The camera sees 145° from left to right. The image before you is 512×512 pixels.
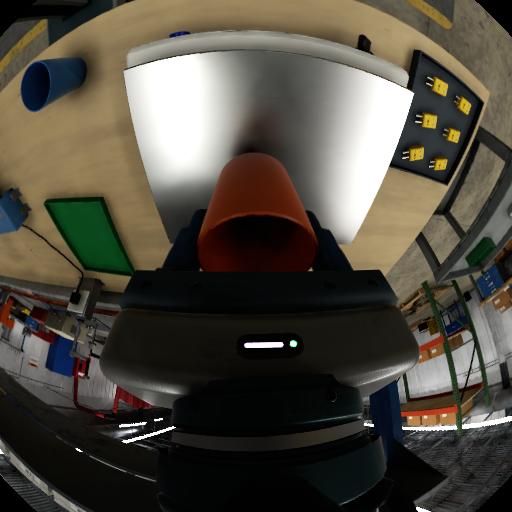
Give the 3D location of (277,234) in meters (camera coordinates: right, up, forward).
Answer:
(0.018, 0.018, 0.169)

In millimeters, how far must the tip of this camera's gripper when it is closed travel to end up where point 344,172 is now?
124

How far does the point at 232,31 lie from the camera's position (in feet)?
0.331

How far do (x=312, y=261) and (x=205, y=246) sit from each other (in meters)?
0.070

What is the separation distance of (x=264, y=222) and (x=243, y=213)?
0.092 metres

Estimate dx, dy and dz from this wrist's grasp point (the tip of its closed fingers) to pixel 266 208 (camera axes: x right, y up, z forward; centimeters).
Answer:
(0.6, -0.7, -6.8)

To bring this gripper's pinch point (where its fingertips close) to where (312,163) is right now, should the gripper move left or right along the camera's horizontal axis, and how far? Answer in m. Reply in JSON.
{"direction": "right", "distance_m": 0.060}

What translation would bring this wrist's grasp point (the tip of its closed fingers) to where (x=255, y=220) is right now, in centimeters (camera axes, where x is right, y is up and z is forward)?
(0.1, 0.4, 2.5)

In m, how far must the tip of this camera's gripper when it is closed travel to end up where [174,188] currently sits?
0.114

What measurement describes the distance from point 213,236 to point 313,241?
7.2 cm

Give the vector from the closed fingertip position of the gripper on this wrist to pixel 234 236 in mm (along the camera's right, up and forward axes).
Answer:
(-17, -13, 7)

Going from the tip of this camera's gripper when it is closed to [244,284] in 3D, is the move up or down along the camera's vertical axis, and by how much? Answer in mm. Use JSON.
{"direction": "down", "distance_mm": 39}

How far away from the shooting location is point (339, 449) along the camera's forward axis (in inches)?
1.03

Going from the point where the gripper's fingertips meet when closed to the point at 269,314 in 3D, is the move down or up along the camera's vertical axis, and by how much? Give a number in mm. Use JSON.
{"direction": "down", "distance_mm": 48}

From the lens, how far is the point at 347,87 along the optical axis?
124 mm

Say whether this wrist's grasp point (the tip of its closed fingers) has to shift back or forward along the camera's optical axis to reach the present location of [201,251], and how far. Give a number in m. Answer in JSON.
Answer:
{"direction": "back", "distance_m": 0.038}

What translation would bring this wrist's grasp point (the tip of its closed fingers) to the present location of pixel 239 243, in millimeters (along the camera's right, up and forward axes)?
(-13, -19, 6)

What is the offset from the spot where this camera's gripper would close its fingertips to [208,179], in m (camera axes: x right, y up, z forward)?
(-0.050, 0.054, 0.043)

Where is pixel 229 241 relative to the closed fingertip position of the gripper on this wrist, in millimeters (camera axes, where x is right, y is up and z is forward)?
(-20, -17, 1)

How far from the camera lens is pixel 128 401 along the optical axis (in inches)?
205.43
